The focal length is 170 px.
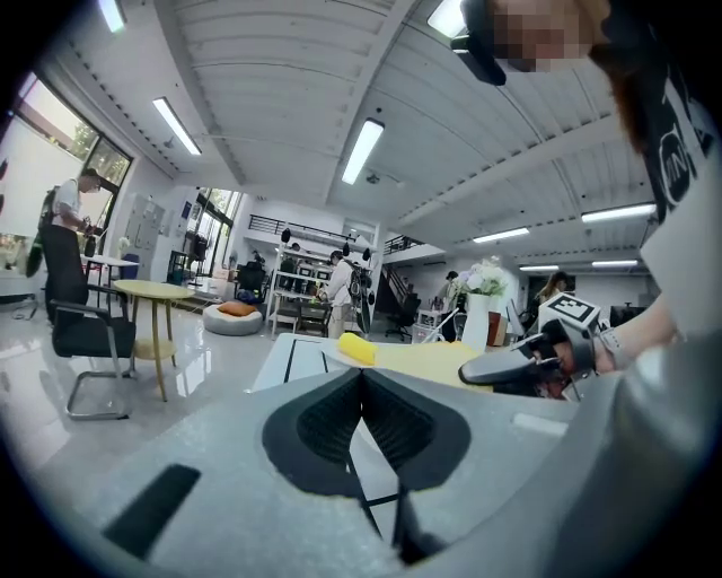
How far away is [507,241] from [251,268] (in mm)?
6116

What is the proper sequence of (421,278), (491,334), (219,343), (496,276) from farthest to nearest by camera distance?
1. (421,278)
2. (491,334)
3. (219,343)
4. (496,276)

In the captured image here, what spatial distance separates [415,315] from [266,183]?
15.360ft

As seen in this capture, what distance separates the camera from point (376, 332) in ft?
12.91

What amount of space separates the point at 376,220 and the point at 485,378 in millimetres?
4188

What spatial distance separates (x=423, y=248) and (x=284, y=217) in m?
4.36

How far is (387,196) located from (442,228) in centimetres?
178.4

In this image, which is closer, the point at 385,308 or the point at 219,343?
the point at 219,343

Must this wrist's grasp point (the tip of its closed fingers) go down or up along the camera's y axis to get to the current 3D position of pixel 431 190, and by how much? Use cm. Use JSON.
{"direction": "up", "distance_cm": 173.9}

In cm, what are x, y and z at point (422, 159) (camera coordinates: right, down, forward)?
(85.8, -178.0, 200.9)

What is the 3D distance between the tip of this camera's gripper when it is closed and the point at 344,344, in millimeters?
339

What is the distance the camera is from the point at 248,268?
9.901 ft

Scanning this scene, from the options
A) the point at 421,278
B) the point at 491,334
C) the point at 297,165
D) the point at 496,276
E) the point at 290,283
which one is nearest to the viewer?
the point at 496,276

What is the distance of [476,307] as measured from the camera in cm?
55.8

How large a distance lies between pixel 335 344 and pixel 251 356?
194.9 cm

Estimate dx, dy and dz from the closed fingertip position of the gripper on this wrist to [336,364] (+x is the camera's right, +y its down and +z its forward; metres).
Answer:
(-0.063, 0.120, 0.246)

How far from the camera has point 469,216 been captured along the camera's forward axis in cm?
309.4

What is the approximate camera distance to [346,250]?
124.88 inches

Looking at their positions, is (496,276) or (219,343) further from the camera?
(219,343)

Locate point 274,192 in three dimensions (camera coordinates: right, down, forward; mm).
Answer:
(-1900, -2044, 3225)

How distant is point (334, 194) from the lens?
3427 millimetres

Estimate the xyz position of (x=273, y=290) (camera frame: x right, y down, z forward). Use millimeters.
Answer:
(-1545, 87, 2799)

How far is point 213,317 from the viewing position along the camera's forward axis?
195.7 centimetres

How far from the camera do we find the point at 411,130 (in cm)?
156.6

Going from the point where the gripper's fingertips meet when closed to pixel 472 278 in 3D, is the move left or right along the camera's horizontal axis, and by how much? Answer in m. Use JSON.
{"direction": "right", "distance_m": 0.381}

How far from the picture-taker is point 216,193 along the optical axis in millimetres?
3666

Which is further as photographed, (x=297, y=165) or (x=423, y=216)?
(x=423, y=216)
